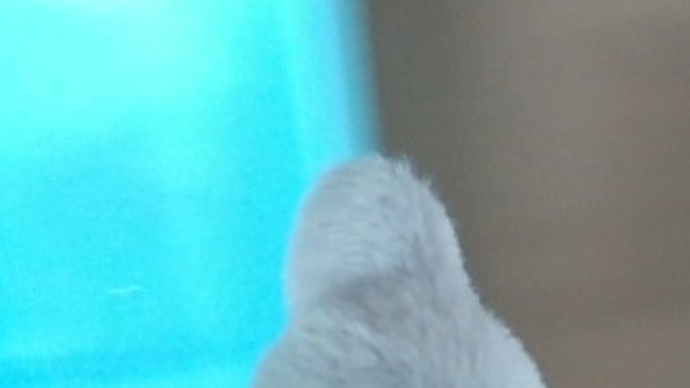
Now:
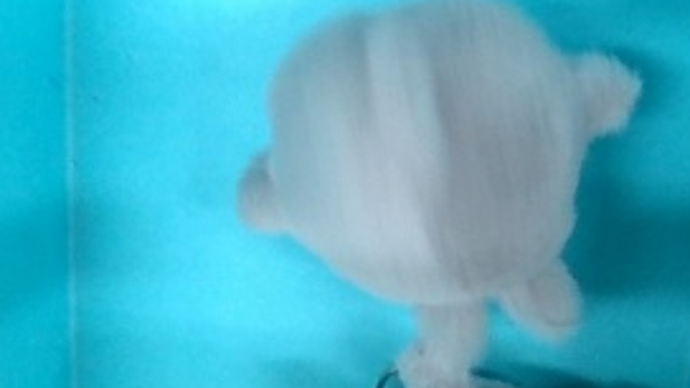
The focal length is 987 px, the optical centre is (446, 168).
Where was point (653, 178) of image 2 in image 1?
hidden
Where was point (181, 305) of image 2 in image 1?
out of view
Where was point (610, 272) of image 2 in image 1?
hidden
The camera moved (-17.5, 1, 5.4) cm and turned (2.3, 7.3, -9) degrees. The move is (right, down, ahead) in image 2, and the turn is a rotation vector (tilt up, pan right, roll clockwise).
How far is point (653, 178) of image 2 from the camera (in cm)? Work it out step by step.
Same point in image 1: hidden, so can't triangulate
Estimated depth ≈ 33.1 cm
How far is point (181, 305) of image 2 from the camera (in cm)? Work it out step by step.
Same point in image 1: out of view, so can't triangulate
Estimated depth ≈ 34.5 cm
